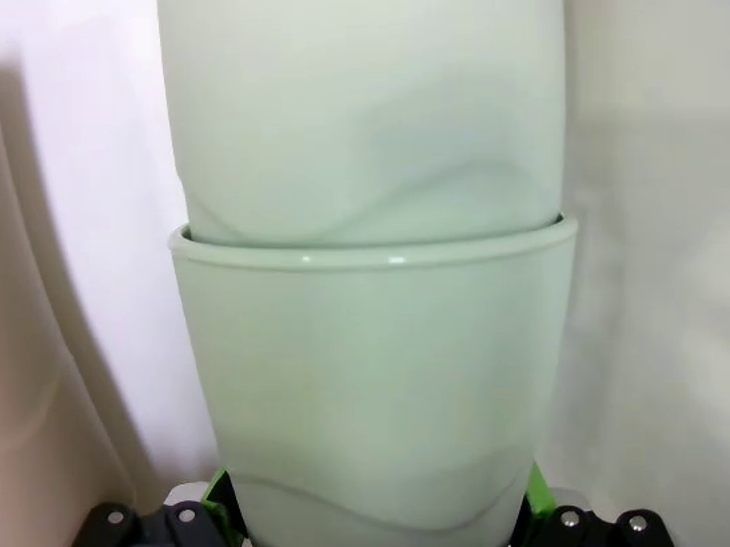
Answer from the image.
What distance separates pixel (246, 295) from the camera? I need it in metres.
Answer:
0.060 m
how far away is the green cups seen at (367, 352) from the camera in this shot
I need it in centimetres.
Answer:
5.9 cm
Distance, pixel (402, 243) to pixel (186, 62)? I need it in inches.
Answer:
1.5 in
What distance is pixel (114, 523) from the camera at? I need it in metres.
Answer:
0.081 m
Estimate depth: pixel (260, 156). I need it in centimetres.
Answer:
5.6 cm
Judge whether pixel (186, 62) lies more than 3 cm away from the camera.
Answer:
yes
